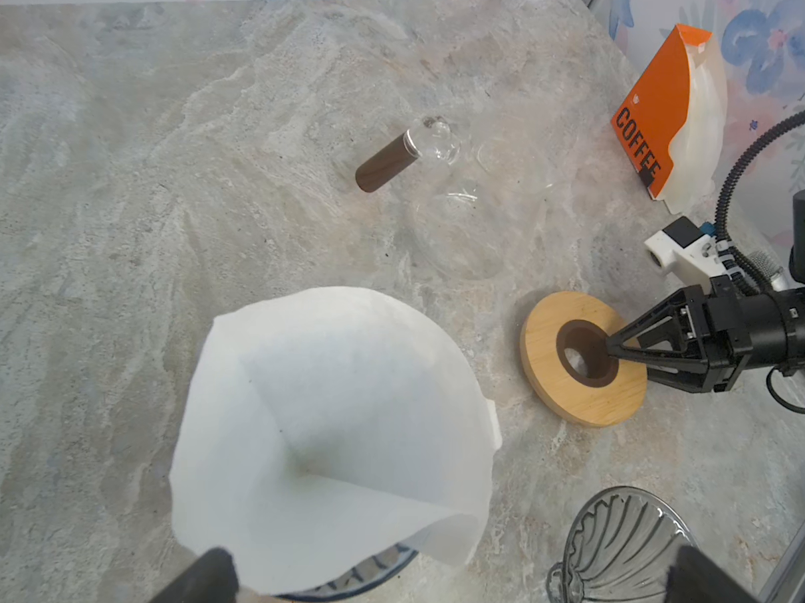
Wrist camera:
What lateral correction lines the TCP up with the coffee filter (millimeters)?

56 mm to the left

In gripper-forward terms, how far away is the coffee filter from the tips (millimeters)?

104 mm

